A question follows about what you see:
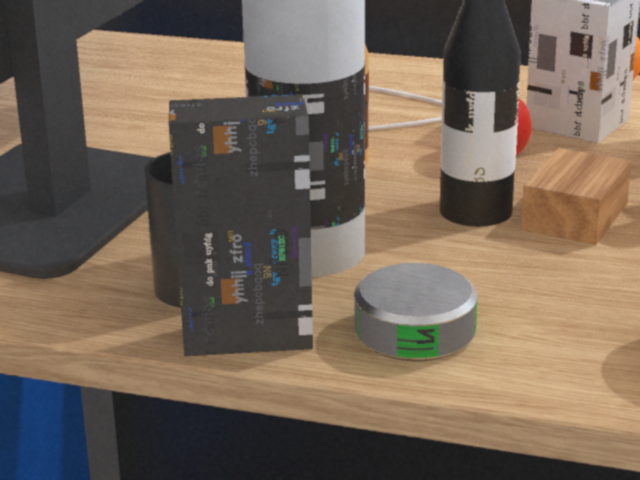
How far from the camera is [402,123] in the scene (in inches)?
52.54

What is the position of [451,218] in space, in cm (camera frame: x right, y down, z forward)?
(10.6, -1.7, 115.5)

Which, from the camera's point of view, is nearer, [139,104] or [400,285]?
[400,285]

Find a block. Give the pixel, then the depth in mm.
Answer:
[576, 195], 1106 mm

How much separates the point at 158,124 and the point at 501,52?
39.6 centimetres

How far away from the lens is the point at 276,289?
0.957 meters

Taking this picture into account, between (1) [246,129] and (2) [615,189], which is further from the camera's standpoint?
(2) [615,189]

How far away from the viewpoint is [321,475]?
77.72 inches

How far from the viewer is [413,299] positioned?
970 millimetres

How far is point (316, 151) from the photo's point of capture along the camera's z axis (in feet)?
3.378

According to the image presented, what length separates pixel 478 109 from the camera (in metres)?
1.103

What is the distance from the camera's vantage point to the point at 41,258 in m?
1.087

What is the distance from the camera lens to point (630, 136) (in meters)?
1.310

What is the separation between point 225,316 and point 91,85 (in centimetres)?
55.6

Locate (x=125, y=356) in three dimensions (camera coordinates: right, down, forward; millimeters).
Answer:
(-133, 80, 977)

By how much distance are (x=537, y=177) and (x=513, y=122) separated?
50mm

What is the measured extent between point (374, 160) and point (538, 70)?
0.176m

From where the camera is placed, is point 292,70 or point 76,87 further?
point 76,87
